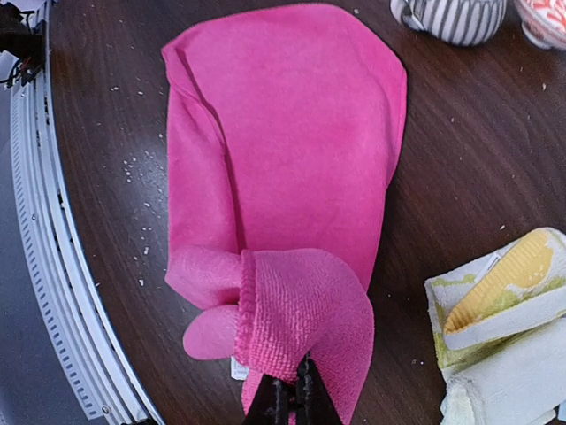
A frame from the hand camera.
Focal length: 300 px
Estimate the real-world distance between point (204,192) and point (110,359).
Answer: 22.3 cm.
Looking at this photo, is point (432,325) or point (204,192) farther from where the picture was taken?
Answer: Point (204,192).
What's the distance to point (309,121) from the camera position?
Answer: 26.3 cm.
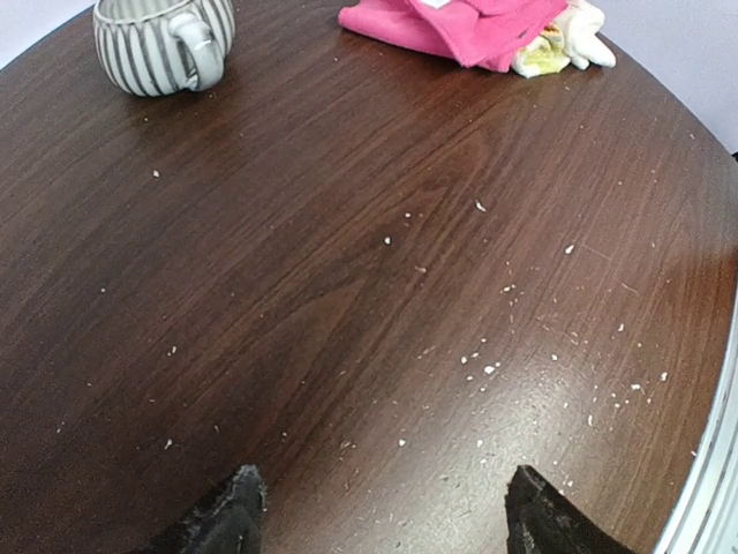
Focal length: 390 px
Estimate the real-world distance between point (344,195) and point (403,146).
Answer: 5.7 cm.
Looking at this photo, is point (403,146) or point (107,534) farther from where the picture was taken?
Answer: Point (403,146).
What's the distance to point (344,195) from the camera position?
Answer: 22.3 cm.
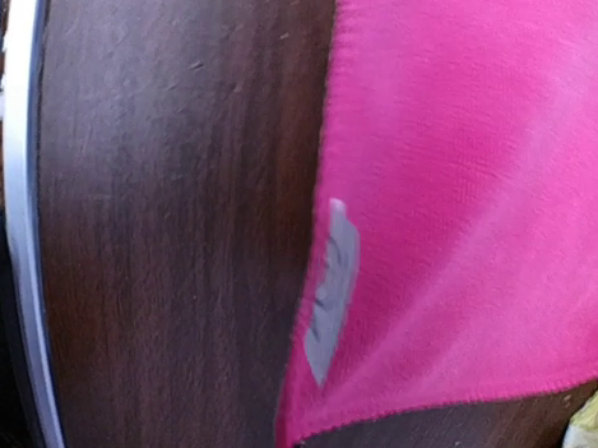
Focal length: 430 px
Estimate the real-world distance between point (495,342) and point (23,118).
Answer: 19.4 cm.
Looking at this photo, is point (23,118) or point (495,342) farther from where the picture was taken?
Answer: Point (495,342).
What's the distance to point (385,15) from the camera position?
Answer: 11.4 cm.
